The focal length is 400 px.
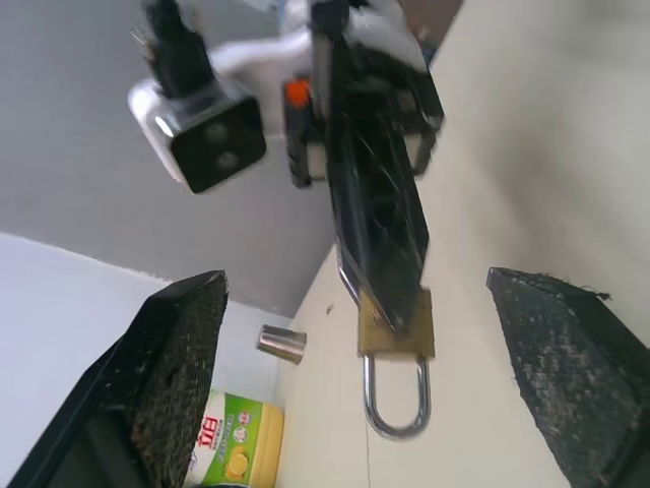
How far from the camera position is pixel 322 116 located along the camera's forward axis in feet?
0.454

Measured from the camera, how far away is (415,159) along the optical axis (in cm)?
16.1

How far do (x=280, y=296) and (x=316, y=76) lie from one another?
70.6cm

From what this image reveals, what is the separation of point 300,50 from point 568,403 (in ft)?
0.457

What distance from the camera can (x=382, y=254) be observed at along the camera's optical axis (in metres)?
0.116

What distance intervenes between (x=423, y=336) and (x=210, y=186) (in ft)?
0.351

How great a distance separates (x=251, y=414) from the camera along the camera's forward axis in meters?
0.585

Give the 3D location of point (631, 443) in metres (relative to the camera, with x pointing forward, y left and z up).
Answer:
(0.057, -0.045, -0.029)

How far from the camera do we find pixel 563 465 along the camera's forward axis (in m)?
0.072

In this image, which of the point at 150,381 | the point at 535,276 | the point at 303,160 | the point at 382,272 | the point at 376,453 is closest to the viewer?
the point at 150,381

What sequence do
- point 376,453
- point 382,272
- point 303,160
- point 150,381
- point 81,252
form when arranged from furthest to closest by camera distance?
point 81,252 > point 376,453 > point 303,160 > point 382,272 > point 150,381

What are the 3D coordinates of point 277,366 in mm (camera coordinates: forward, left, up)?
(780, 91, -236)

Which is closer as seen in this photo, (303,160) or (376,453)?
(303,160)

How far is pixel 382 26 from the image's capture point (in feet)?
0.499

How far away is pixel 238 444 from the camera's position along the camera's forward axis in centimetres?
55.5

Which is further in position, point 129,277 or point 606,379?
point 129,277

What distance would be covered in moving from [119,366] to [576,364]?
0.247 ft

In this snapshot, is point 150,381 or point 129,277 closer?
point 150,381

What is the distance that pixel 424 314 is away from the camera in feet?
0.395

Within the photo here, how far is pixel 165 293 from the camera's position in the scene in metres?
0.080

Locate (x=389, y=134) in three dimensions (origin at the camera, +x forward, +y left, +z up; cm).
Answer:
(13.3, -2.2, 3.7)

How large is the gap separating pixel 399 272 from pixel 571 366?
5.2 cm
